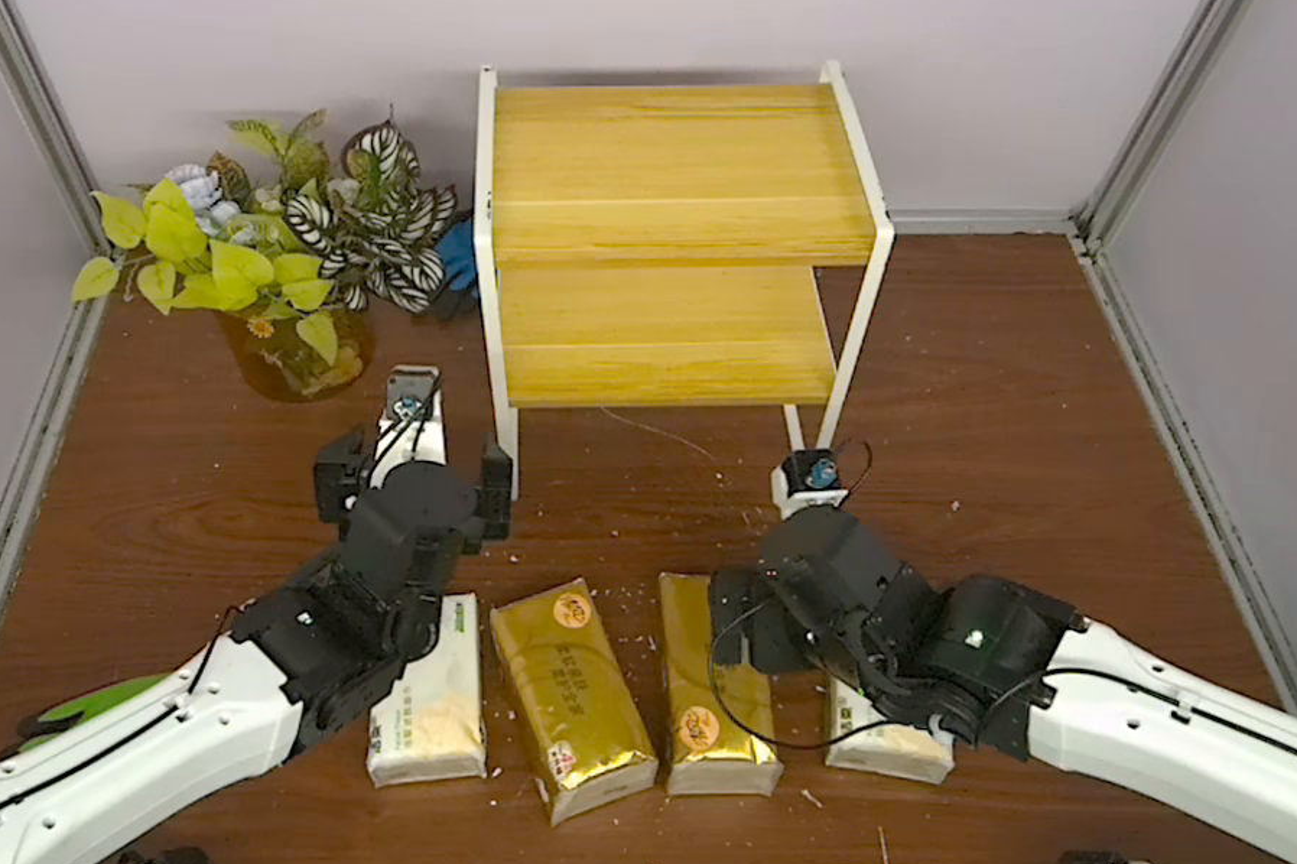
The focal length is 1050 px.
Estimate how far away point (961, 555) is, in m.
0.974
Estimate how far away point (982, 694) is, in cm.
53.0
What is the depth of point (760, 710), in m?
0.811
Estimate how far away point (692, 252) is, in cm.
75.1
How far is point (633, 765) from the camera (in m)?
0.780
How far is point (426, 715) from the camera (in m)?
0.814
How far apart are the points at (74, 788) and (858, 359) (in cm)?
61.8
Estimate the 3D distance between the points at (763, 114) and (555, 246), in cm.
22.2
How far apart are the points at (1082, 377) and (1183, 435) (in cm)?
11.6
